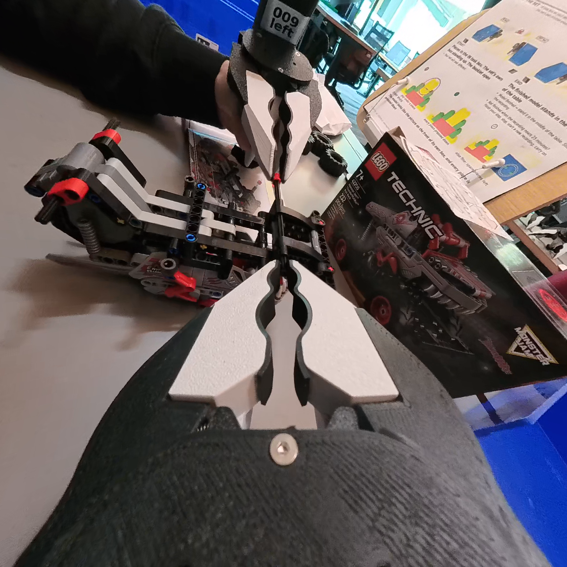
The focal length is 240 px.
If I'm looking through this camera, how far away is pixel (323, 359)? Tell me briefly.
That's 7.3 cm.
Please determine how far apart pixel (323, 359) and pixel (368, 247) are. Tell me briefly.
Just about 23.8 cm.
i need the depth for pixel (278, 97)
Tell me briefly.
It's about 23.9 cm away.
